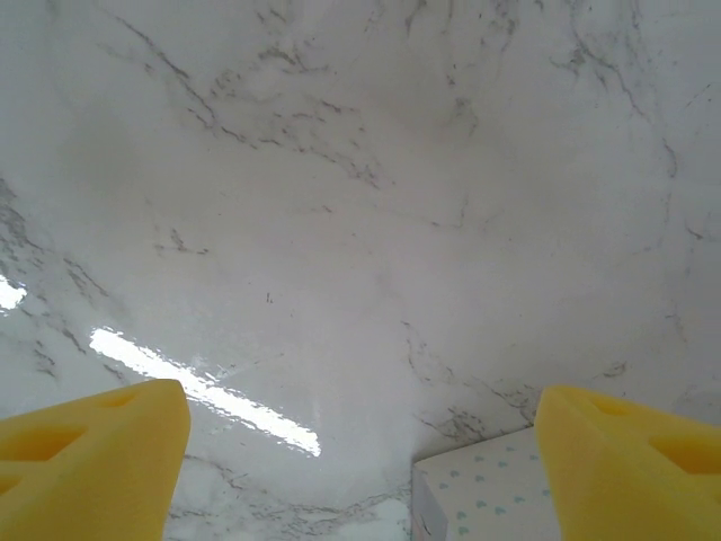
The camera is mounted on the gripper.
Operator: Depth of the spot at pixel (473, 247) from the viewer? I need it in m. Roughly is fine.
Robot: Approximately 0.16 meters
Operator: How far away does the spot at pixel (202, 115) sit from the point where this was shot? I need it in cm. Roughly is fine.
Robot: Approximately 12 centimeters
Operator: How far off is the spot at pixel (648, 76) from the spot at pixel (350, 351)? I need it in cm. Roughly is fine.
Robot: Approximately 15 centimeters
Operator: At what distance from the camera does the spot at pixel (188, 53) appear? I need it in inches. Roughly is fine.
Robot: Approximately 5 inches
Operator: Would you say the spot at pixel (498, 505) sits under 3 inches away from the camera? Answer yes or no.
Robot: No
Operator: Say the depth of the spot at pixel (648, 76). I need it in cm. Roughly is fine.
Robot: Approximately 16 centimeters
